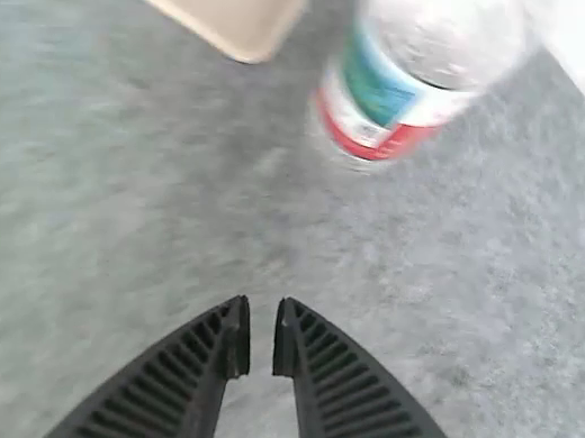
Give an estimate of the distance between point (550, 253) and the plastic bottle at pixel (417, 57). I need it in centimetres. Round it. 20 cm.
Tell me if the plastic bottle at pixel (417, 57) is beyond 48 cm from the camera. No.
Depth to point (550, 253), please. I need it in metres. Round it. 0.33 m.
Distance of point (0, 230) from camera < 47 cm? Yes.
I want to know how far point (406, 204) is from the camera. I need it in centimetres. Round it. 32 cm.
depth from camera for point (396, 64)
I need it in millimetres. 194 mm.
